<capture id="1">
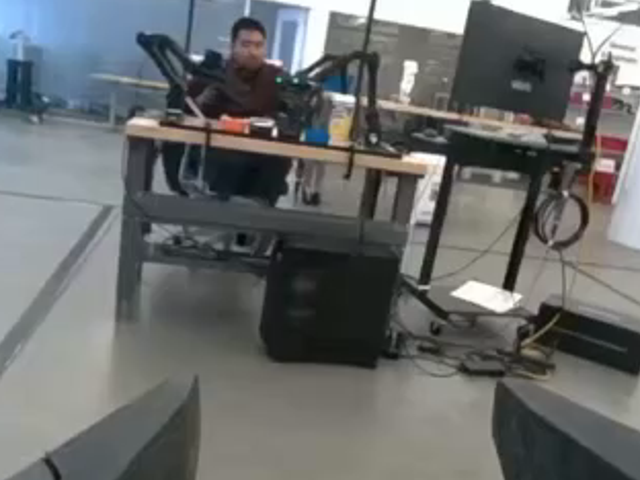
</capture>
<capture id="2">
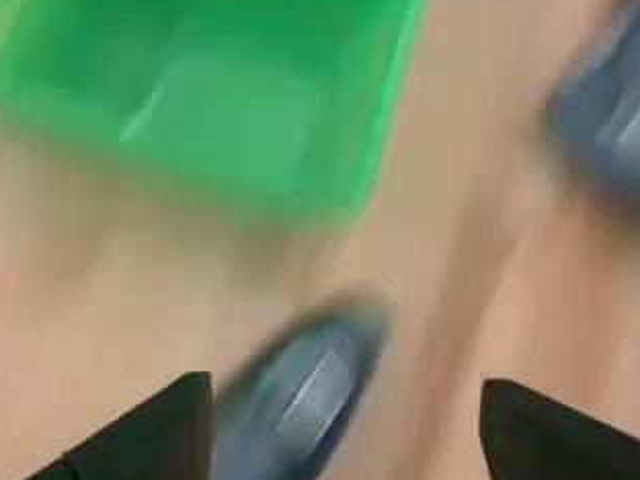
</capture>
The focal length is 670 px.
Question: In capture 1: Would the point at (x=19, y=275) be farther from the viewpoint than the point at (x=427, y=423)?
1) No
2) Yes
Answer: 2

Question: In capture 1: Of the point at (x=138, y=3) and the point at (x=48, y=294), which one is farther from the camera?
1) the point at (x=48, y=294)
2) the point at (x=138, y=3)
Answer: 2

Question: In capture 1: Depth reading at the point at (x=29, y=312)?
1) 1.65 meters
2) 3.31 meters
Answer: 1

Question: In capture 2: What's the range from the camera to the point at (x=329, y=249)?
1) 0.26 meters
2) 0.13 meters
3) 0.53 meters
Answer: 1

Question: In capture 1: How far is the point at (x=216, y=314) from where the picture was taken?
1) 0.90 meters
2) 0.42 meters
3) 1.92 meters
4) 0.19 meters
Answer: 3

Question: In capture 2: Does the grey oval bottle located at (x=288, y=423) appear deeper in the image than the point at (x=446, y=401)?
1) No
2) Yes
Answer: 1

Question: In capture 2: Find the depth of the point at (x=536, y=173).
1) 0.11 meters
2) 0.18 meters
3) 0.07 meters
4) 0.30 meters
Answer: 4

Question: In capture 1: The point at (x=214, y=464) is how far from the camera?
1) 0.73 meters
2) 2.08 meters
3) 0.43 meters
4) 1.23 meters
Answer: 4

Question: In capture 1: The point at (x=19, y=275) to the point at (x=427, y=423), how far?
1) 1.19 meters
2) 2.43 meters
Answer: 1

